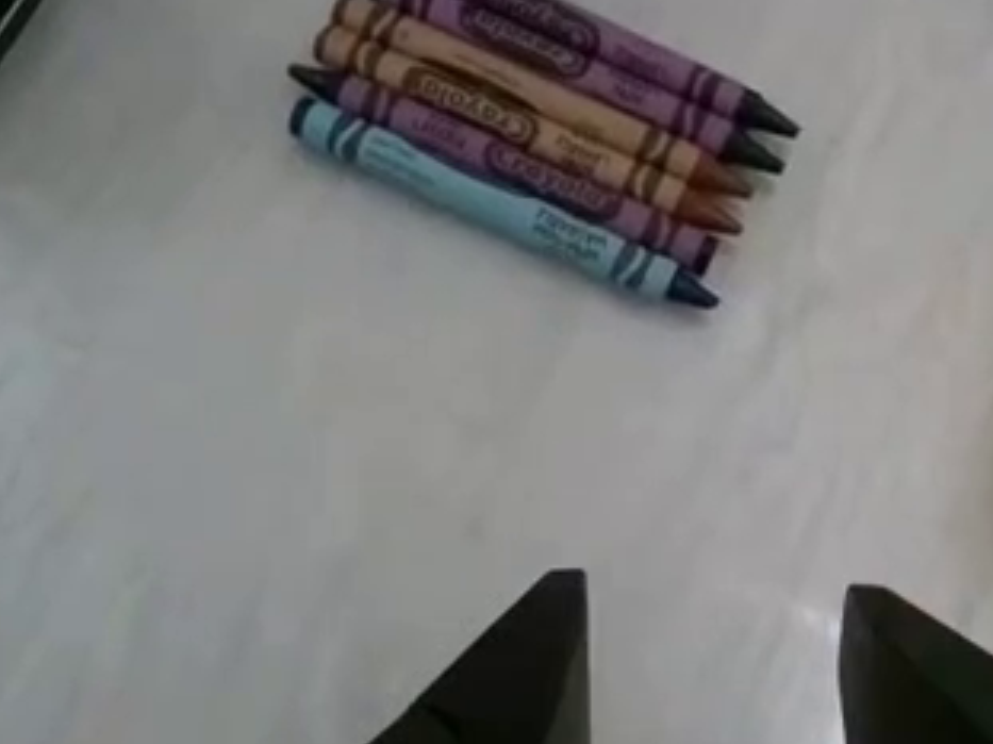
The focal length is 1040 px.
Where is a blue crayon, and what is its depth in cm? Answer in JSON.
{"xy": [352, 142], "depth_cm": 20.1}
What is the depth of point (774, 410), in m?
0.204
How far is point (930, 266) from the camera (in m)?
0.217
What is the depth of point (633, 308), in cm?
20.6
